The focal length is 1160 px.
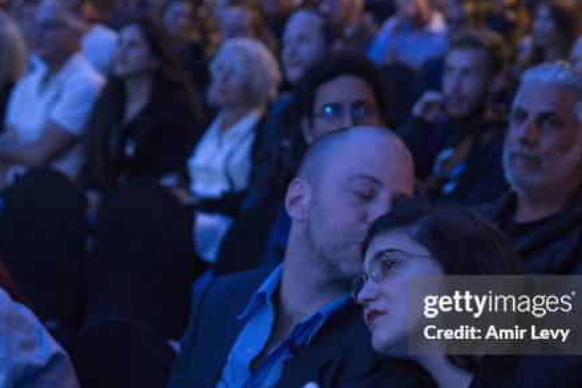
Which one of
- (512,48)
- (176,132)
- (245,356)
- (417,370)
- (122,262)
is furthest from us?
(512,48)

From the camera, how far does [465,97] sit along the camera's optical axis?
466cm

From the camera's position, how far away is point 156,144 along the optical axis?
5.71 meters

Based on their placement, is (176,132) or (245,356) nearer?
(245,356)

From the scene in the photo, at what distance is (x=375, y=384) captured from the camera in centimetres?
214

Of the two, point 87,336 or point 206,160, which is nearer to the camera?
point 87,336

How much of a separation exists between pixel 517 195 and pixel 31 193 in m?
2.17

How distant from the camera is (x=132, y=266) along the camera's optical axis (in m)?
4.56

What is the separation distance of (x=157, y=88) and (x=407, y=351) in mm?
3988

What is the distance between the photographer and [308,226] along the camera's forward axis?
2560 mm

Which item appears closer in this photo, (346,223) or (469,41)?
(346,223)

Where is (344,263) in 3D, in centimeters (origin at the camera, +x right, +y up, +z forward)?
(11, -15, 247)

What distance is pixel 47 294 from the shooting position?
4.63 m

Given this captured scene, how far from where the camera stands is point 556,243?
3098 millimetres

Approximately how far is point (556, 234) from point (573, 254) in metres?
0.08

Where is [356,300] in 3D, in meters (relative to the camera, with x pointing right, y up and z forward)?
(0.12, -0.20, 2.14)

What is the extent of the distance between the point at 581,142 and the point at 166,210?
180cm

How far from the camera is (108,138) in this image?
5845mm

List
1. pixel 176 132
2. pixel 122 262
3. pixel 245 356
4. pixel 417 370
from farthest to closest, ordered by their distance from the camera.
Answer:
pixel 176 132
pixel 122 262
pixel 245 356
pixel 417 370

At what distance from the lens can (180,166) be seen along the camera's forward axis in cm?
564

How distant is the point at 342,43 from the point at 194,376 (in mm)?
4066

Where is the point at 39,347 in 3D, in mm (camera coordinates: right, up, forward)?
(-525, -320, 2432)

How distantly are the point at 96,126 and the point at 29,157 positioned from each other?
384mm
